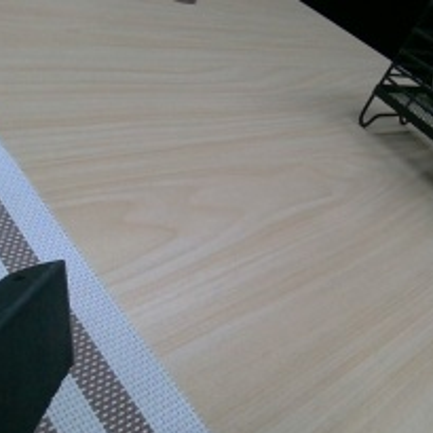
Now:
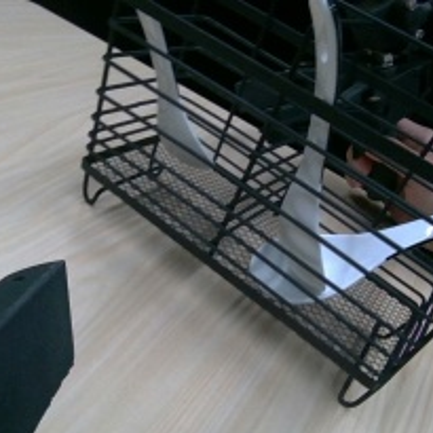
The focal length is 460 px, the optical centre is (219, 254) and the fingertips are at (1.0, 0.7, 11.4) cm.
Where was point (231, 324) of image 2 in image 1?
out of view
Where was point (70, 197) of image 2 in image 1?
[349, 118]
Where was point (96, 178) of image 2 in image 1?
[385, 102]
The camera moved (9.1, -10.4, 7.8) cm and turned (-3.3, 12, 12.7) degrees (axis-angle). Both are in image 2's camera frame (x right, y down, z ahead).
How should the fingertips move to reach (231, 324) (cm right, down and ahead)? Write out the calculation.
In image 1: out of view, so can't triangulate
Depth by eye: about 25.3 cm
Right of the camera = (x - centre x) * depth / focal length = (231 - 219) * 25.3 / 460 = 0.7 cm
Down from the camera = (y - centre y) * depth / focal length = (324 - 254) * 25.3 / 460 = 3.9 cm
Offset = (right, down, depth) - fingertips = (0.7, 3.9, 25.3) - (1.0, 0.7, 11.4) = (-0.3, 3.2, 13.9) cm
If I closed now, would that point be between the fingertips? no
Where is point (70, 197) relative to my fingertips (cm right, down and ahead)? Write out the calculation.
In image 1: (349, 118)
Lens distortion: small
Corrected for the turn = (349, 118) rotated by (3.3, -12, -12.7) degrees = (216, 79)
Shift in x = 216 - 70 = 146 px
Pixels from centre = 216 - 219 = -3 px
Depth = (focal length * move right - pixels from centre * move ahead) / shift = (460 * 9.1 - (-3) * 7.8) / 146 = (4186 - (-23.4)) / 146 = 4209.4 / 146 = 28.8 cm
Right of the camera = (x - centre x) * depth / focal length = (70 - 219) * 28.8 / 460 = -9.3 cm
Down from the camera = (y - centre y) * depth / focal length = (197 - 254) * 28.8 / 460 = -3.6 cm
Offset = (right, down, depth) - fingertips = (-9.3, -3.6, 28.8) - (1.0, 0.7, 11.4) = (-10.3, -4.3, 17.4) cm
If I closed now, would that point be between the fingertips? no
